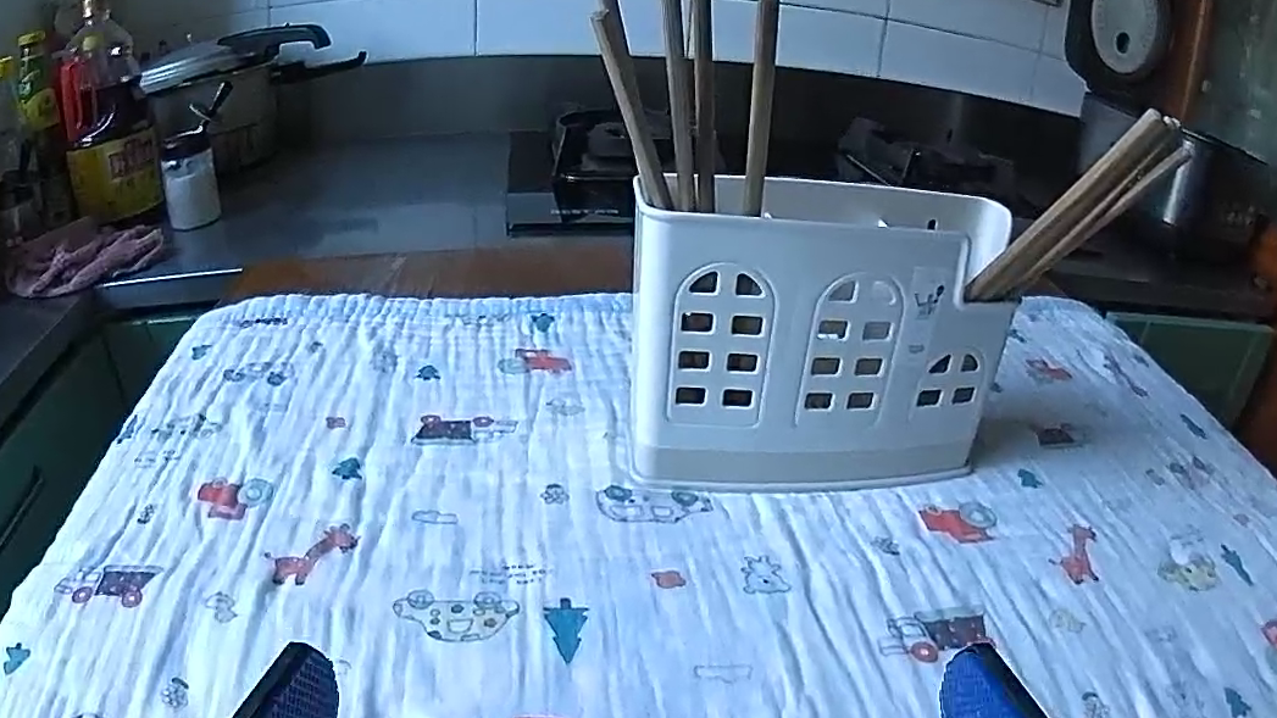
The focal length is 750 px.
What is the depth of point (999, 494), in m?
0.388
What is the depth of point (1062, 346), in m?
0.553
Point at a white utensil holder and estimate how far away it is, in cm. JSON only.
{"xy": [811, 341], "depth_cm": 33.8}
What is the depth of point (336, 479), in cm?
37.3
